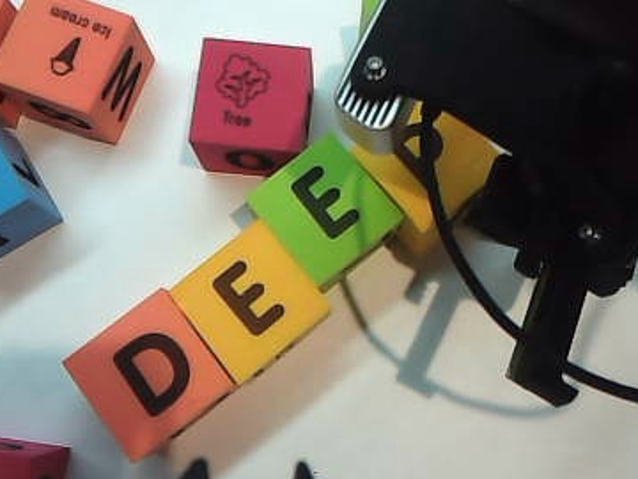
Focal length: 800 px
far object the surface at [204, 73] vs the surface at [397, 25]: the surface at [204, 73]
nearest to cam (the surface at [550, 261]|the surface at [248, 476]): the surface at [550, 261]
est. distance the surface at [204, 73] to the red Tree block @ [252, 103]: 2.6 centimetres
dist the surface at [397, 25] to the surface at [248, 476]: 22.3 centimetres
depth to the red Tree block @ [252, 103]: 35.7 centimetres
